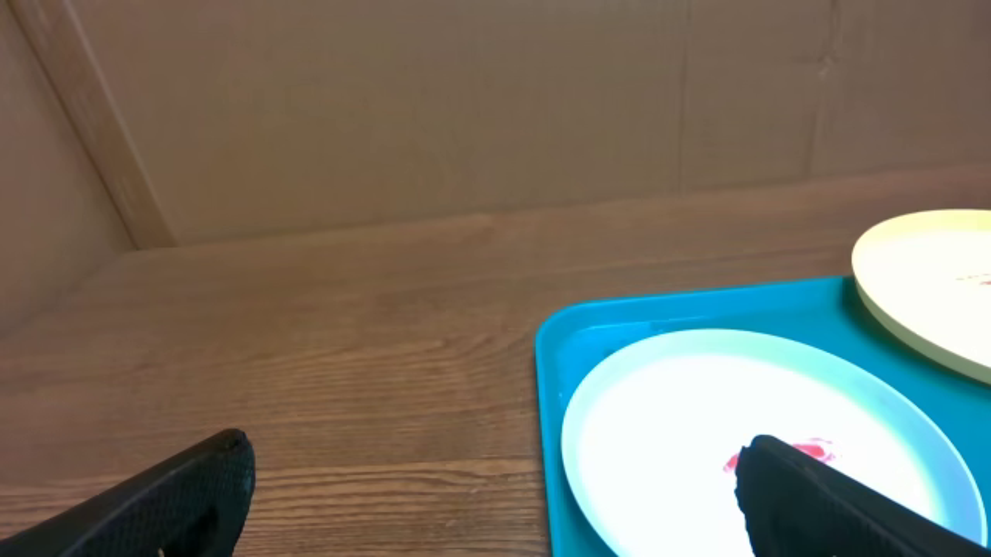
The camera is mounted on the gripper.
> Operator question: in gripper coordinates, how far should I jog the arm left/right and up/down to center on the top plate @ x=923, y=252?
Shift 325 mm to the right and 76 mm down.
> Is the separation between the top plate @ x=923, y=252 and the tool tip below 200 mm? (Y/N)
N.
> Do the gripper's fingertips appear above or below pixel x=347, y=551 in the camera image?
In the camera image, the gripper's fingertips are above pixel x=347, y=551.
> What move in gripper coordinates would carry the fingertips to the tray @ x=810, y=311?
The TCP reaches the tray @ x=810, y=311 after a tool-frame translation of 232 mm to the right, 112 mm down and 252 mm forward.
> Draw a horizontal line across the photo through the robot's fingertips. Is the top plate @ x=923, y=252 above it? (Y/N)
Y.
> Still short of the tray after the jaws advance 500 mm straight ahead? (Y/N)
N.
